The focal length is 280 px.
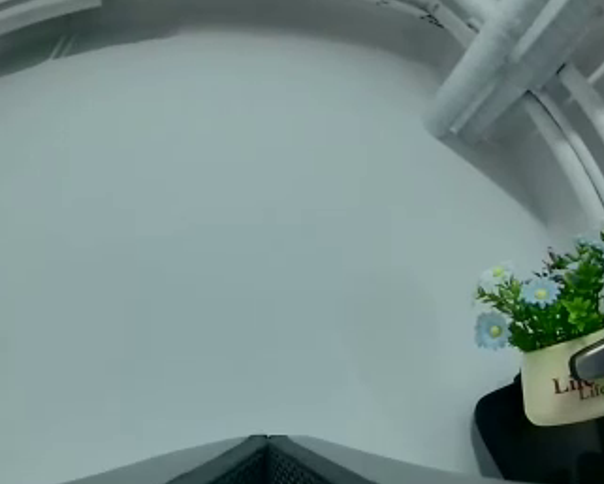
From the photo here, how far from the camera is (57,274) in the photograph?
1.695 ft

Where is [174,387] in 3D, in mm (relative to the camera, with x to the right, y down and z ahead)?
(-257, 290, 485)

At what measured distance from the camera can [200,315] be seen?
0.573 metres

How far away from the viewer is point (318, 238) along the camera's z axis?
74.5 cm

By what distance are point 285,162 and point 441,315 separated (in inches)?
24.16

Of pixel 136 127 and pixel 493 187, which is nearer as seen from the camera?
pixel 136 127

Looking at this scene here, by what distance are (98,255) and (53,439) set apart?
0.426m

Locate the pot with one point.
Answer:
(571, 385)

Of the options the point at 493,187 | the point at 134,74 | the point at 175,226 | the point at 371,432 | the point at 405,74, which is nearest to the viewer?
the point at 371,432

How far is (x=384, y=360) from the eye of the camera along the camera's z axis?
639 millimetres

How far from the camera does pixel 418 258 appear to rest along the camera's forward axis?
0.805 meters

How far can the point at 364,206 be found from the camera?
83.7 centimetres

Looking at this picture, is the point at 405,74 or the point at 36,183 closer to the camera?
the point at 36,183

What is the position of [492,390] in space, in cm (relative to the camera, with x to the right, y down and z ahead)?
(56.3, 39.6, 68.2)

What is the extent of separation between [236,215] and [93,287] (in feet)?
1.268

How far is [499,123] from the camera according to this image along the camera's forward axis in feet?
3.766

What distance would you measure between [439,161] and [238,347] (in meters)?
0.975

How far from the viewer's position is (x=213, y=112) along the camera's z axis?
0.874m
